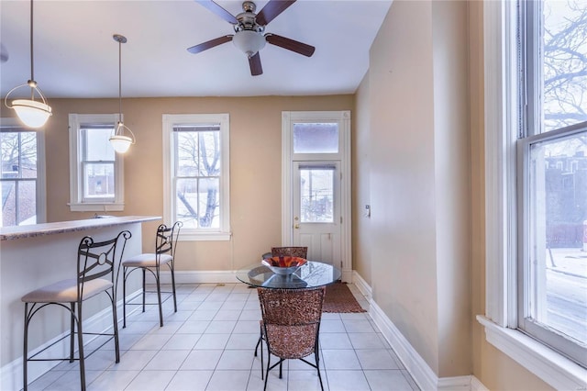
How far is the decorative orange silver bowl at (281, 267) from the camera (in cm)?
205.3
